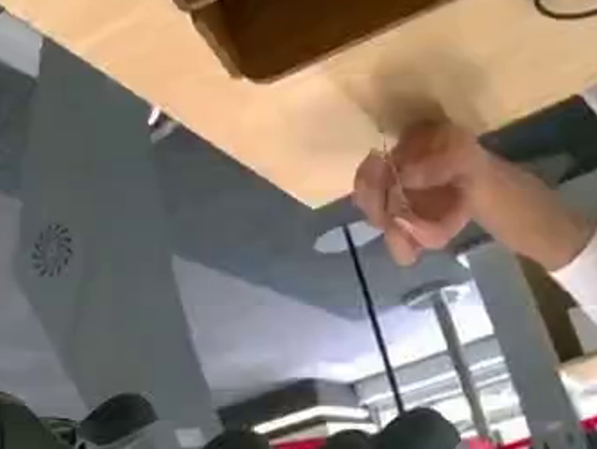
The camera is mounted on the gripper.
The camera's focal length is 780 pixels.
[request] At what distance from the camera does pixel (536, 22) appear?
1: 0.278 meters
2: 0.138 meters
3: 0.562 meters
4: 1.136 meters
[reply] 3
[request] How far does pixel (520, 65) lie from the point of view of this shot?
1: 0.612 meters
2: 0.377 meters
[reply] 1
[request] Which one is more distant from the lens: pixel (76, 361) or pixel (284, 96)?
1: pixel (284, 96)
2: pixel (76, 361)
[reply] 2
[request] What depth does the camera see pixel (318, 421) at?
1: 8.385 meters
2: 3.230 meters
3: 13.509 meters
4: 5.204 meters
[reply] 4
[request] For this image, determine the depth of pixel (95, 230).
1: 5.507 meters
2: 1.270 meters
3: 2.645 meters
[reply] 2
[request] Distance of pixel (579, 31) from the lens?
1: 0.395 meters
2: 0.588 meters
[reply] 2
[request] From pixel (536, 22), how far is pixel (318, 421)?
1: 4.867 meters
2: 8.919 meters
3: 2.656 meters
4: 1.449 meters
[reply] 1
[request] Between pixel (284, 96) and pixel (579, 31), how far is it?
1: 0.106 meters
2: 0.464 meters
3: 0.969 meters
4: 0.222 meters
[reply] 4
